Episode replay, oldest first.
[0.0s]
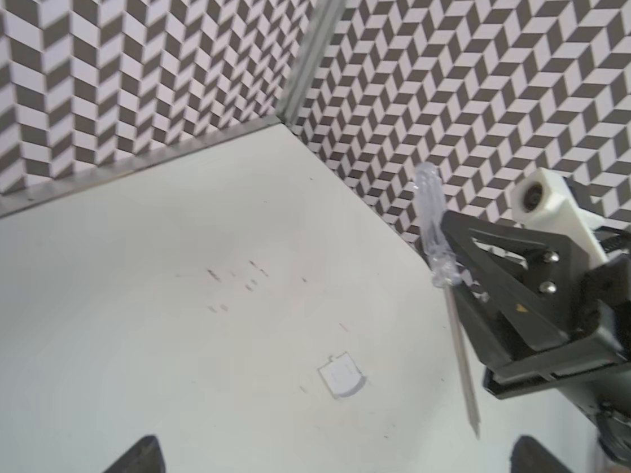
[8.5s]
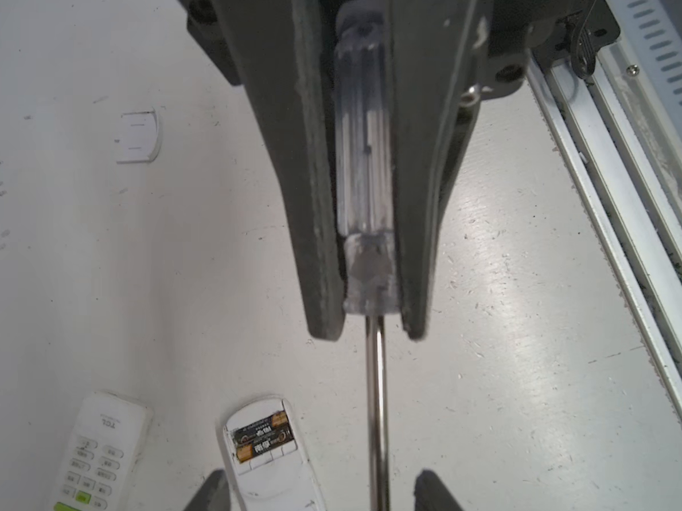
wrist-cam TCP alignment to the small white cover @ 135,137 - Left 166 mm, then up 24 mm.
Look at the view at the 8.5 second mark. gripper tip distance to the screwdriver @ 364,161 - 73 mm.
